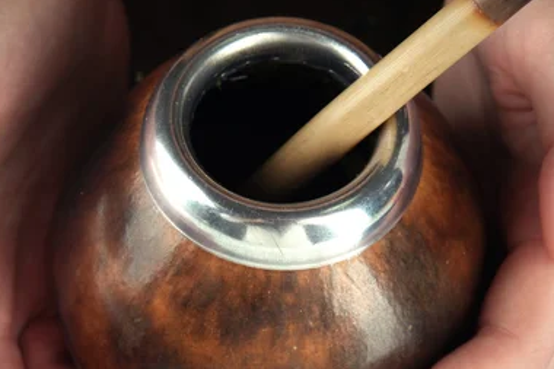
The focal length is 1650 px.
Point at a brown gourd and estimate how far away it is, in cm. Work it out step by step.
Pixel: (260, 323)
Edges: (63, 318), (474, 301)
Span in pixels = √((474 − 63)² + (318 − 301)²) = 411 px
True span ≈ 8.8 cm
Depth = focal length × true span ÷ span in pixels = 1650 × 8.8 ÷ 411 = 35.3 cm
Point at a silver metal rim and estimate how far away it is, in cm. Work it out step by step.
Pixel: (264, 219)
Edges: (150, 102), (398, 219)
Span in pixels = √((398 − 150)² + (219 − 102)²) = 274 px
True span ≈ 5.6 cm
Depth = focal length × true span ÷ span in pixels = 1650 × 5.6 ÷ 274 = 33.7 cm
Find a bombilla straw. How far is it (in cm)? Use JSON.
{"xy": [411, 67], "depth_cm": 33.2}
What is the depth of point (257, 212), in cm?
33.2
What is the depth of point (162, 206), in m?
0.342
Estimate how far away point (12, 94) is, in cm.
39.6
